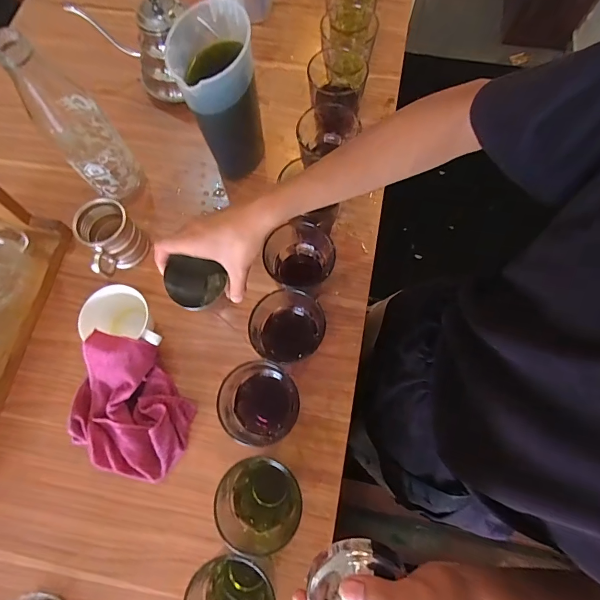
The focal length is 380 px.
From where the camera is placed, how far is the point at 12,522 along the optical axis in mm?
504

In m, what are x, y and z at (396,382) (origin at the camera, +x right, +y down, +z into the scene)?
(0.129, 0.109, 0.510)

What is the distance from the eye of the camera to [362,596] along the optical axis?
27.0 centimetres

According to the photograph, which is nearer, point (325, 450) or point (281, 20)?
point (325, 450)

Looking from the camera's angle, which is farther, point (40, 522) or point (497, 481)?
point (40, 522)

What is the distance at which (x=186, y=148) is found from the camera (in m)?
0.655

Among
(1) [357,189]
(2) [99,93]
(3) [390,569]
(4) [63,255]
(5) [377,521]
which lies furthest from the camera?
(5) [377,521]

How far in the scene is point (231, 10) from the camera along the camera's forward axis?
1.588 feet

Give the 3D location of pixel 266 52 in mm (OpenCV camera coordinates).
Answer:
(-66, -480, 722)

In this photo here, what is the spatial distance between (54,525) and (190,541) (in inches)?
7.11

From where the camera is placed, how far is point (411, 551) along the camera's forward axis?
0.869 metres

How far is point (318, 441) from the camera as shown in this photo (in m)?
0.520

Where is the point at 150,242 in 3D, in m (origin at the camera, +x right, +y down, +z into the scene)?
(-0.240, -0.093, 0.606)

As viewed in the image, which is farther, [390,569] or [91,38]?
[91,38]

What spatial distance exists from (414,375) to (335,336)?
126 mm

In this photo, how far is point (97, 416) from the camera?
512 millimetres

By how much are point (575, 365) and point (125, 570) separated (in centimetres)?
55.2

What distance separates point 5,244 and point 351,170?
511 millimetres

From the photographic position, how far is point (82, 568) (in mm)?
487

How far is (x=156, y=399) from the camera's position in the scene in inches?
20.62

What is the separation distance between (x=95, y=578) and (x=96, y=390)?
0.752 ft

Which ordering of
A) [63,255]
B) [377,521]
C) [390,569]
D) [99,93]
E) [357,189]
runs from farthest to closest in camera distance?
[377,521]
[99,93]
[63,255]
[357,189]
[390,569]

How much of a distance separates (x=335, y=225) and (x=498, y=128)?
0.295 metres
